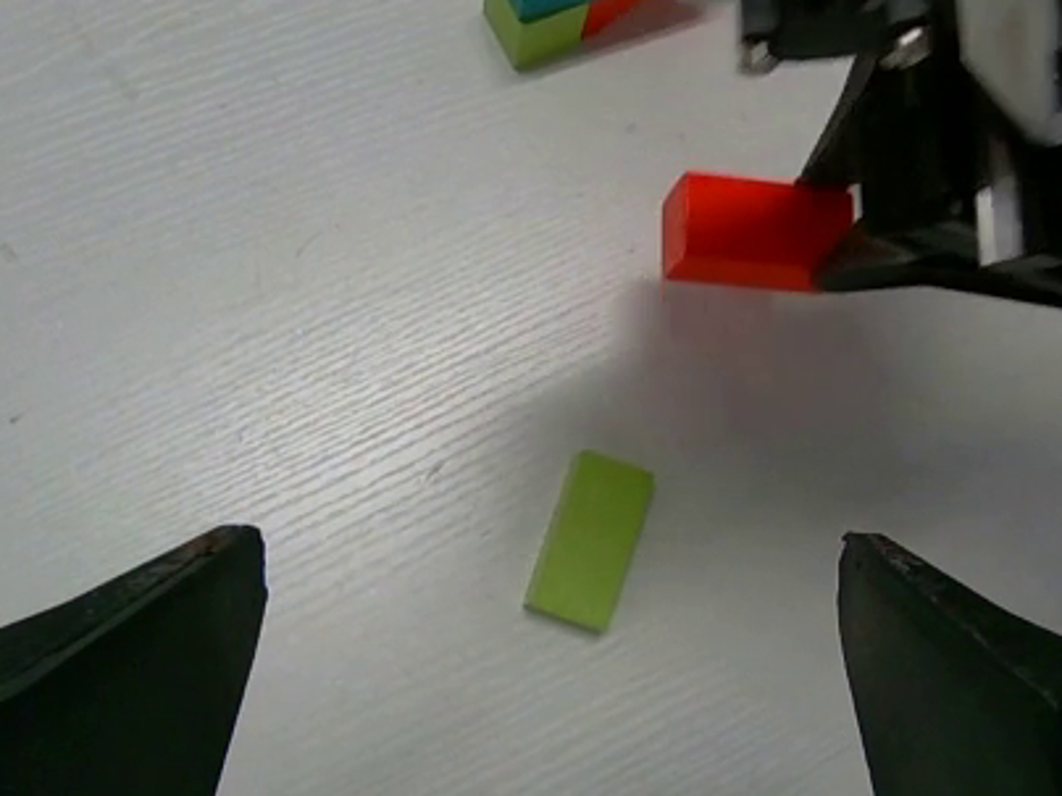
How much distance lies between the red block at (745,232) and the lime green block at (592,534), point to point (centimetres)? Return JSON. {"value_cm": 9.8}
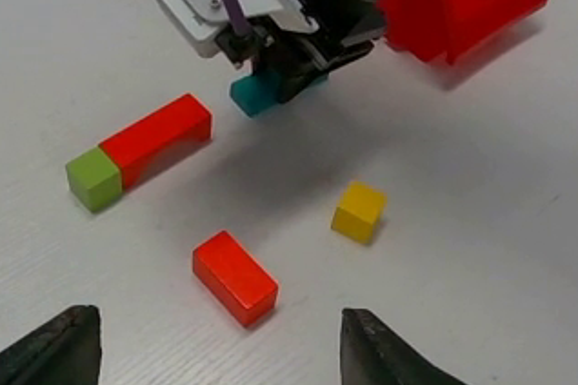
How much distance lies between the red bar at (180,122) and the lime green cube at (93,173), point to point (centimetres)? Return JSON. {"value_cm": 6.9}
